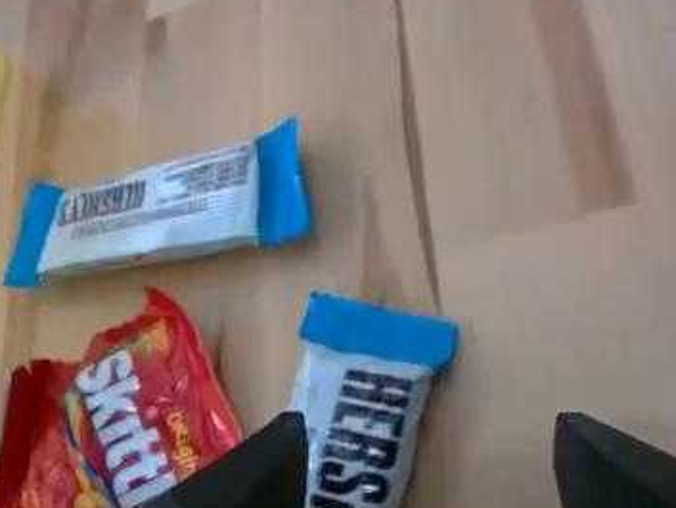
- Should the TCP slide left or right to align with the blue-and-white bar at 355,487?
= left
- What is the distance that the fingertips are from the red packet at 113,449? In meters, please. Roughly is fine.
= 0.08
